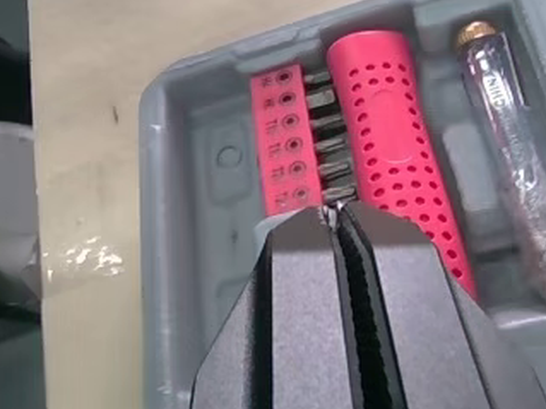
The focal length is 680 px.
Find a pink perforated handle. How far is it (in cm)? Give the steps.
Location: (399, 178)
Endpoints: (356, 180), (433, 159)
Apparent size = sqrt((433 - 356)^2 + (180 - 159)^2) = 80 px
Actual size ≈ 2.0 cm
Distance from the camera = focal length * actual size / apparent size = 680 * 2.0 / 80 = 17.0 cm
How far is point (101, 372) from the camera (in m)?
0.20
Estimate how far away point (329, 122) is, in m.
0.19
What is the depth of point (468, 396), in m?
0.06
